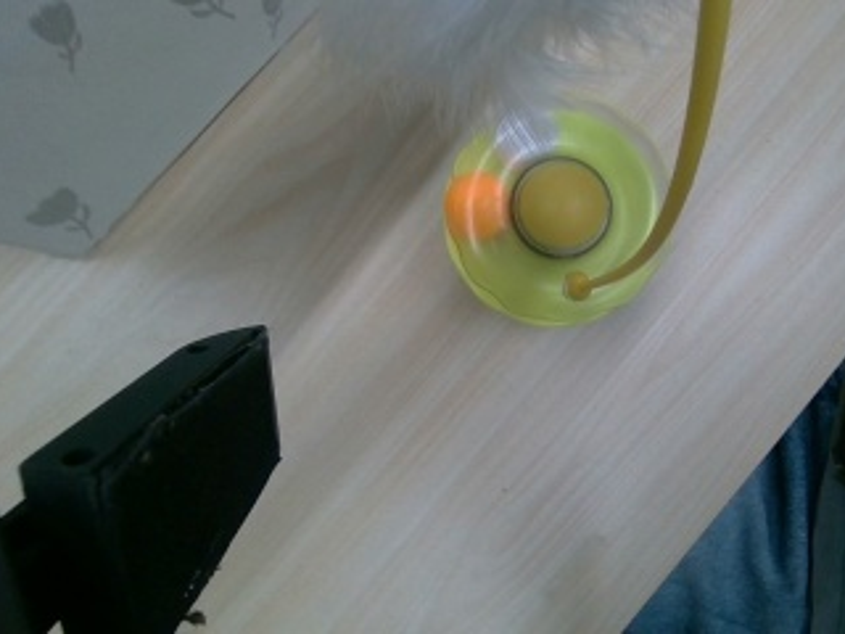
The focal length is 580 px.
The camera sees the orange ball at (473, 207) at a depth of 210 millimetres.
The camera sees the toy at (555, 217) at a depth of 207 millimetres.
From the image, the width of the orange ball at (473, 207) is estimated at 24 millimetres.
A string stretched from the orange ball at (473, 207) to the toy at (555, 217) would measure 30 millimetres.
